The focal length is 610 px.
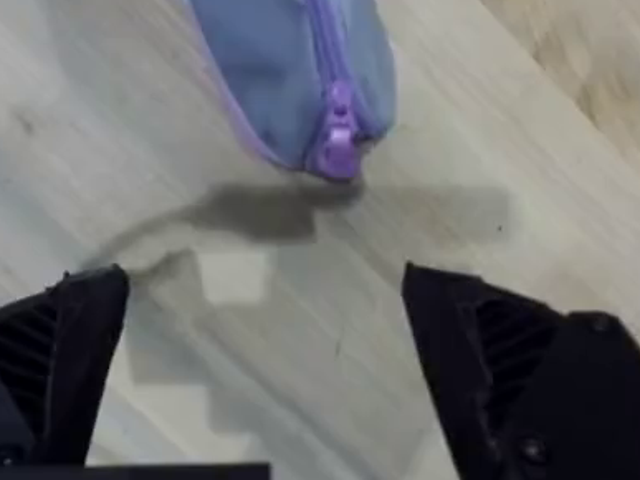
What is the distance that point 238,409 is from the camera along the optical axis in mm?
331

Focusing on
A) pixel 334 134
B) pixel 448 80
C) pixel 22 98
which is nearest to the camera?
pixel 334 134

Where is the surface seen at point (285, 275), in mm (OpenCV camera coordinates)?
(-19, 19, 326)

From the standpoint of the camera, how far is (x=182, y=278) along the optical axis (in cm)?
31.9

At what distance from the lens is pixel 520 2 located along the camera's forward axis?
0.328 metres

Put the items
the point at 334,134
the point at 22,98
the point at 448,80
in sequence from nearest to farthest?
1. the point at 334,134
2. the point at 22,98
3. the point at 448,80

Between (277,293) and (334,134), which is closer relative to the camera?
(334,134)

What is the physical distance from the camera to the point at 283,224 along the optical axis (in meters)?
0.323

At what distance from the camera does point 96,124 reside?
30.5cm

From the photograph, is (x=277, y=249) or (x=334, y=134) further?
(x=277, y=249)

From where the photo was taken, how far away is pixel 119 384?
1.052 feet

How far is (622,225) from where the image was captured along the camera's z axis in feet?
1.140

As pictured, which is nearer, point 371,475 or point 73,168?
point 73,168

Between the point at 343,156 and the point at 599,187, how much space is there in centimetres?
17.5

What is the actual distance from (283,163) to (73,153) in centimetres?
11.0

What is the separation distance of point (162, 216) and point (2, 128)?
0.094m

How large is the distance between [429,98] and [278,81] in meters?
0.104

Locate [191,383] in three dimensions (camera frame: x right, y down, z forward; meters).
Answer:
(-0.071, 0.078, 0.326)

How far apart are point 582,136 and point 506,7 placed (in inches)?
3.15

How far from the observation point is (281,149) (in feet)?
0.927

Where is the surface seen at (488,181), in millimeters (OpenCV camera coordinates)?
(90, -32, 335)

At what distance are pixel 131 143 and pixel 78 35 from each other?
60 mm

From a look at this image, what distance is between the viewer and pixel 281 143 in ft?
0.905
